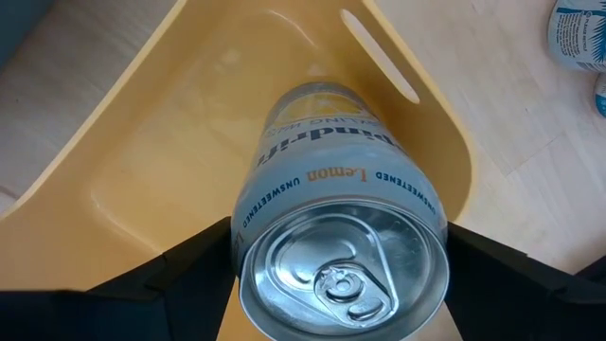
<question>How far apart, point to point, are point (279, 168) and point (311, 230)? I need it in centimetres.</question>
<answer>1.9 cm</answer>
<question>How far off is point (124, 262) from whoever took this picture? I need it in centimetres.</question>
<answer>19.5 cm</answer>
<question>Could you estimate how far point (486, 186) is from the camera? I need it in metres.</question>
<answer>0.221 m</answer>
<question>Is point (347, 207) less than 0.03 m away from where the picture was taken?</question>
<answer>nope</answer>
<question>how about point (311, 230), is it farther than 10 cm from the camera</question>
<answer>nope</answer>
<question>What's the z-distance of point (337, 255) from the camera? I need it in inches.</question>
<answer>3.1 in</answer>
